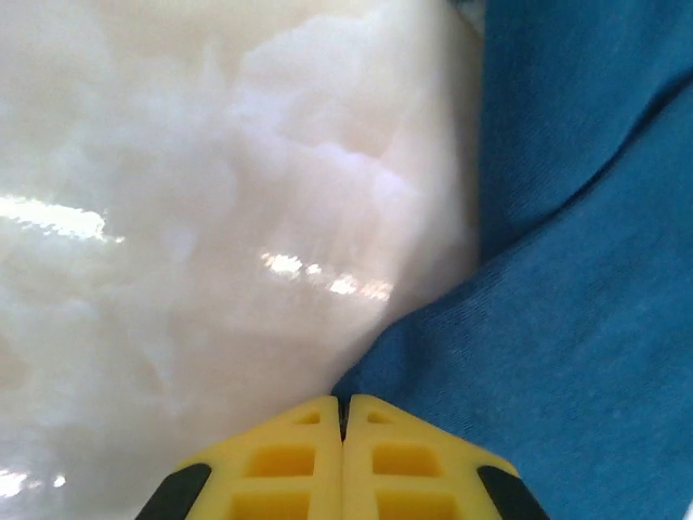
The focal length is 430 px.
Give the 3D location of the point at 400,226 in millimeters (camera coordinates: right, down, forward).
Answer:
(14, -8, 96)

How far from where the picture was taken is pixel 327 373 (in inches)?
3.73

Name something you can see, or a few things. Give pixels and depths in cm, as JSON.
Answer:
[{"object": "navy shirt", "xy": [585, 270], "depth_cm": 10.4}]

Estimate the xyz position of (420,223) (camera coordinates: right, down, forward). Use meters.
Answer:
(0.019, -0.009, 0.098)

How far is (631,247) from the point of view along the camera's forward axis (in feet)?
0.355

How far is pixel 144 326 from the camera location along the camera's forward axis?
0.268ft

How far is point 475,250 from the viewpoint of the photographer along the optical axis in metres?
0.103

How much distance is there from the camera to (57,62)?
7.2 cm

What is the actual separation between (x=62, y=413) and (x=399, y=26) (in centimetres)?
10.2

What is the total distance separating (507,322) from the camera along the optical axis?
0.325ft

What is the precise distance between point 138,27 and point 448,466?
0.090 meters

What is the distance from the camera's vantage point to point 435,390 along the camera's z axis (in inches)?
3.82

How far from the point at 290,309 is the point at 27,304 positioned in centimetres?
4.8

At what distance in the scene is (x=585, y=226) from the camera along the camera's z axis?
3.96 inches

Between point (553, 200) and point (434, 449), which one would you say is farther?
point (553, 200)

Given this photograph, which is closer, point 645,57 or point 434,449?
point 434,449
